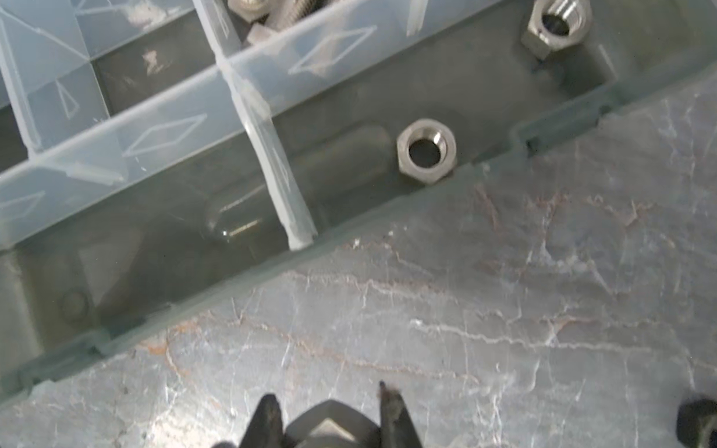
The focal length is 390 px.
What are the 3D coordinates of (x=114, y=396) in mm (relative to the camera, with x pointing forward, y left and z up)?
(182, 114, -75)

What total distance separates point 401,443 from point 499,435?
0.11 metres

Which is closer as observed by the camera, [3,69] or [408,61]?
[3,69]

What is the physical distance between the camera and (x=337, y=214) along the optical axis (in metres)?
0.18

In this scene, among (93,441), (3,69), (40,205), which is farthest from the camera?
(93,441)

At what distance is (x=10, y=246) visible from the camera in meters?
0.18

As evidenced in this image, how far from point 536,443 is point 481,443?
22mm

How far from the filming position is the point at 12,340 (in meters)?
0.17

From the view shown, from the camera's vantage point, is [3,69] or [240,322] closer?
[3,69]

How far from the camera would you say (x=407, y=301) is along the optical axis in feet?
0.58

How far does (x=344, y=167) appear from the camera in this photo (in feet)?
0.58

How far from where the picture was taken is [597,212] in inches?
6.89

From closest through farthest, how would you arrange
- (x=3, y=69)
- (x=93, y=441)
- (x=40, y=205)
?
(x=3, y=69) → (x=40, y=205) → (x=93, y=441)

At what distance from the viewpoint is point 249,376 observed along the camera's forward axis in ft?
0.59

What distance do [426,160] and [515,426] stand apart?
0.359 feet

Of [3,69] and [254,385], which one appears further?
[254,385]

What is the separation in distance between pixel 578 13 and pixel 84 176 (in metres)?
0.21

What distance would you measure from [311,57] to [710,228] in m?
0.17

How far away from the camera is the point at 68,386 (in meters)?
0.18

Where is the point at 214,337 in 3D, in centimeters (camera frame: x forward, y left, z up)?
(18.0, 6.7, -4.8)

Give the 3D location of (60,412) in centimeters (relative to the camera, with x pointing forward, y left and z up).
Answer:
(18.2, 14.1, -8.3)

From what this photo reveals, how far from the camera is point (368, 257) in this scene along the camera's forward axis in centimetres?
17.8
